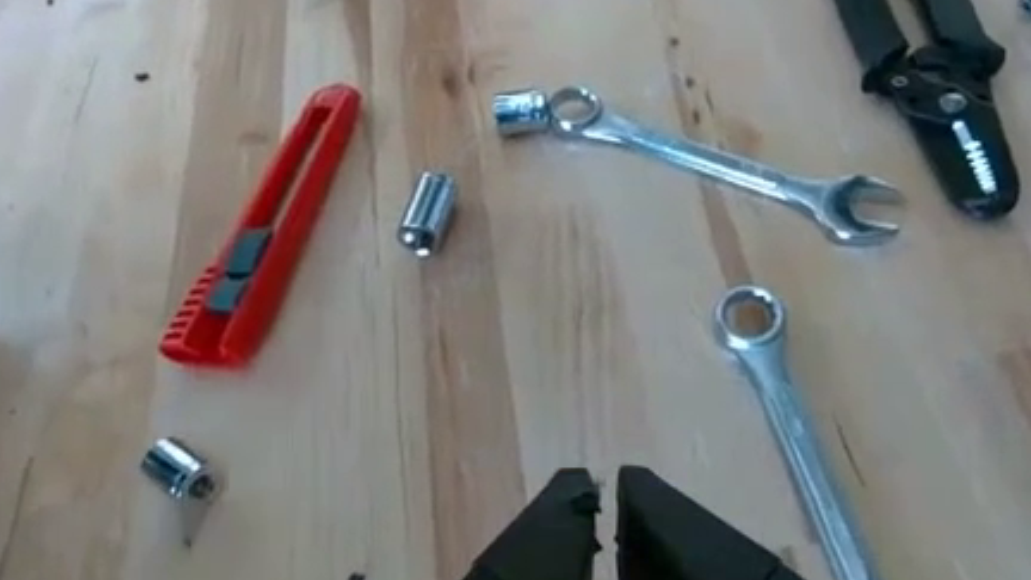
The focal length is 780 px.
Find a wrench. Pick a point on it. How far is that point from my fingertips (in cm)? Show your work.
Where the fingertips would meet: at (610, 504), depth ≈ 11.0 cm
Wrench: at (569, 113), depth ≈ 31.2 cm
Ahead = object depth − fingertip depth = 31.2 − 11.0 = 20.2 cm
Right of the fingertips ≈ 0.2 cm
Down from the fingertips ≈ -12.3 cm
Straight-line distance = √(ahead² + right² + down²) = √(20.2² + 0.2² + (-12.3)²) = 23.7 cm
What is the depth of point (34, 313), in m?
0.310
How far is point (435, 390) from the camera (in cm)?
26.0
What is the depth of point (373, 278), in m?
0.290
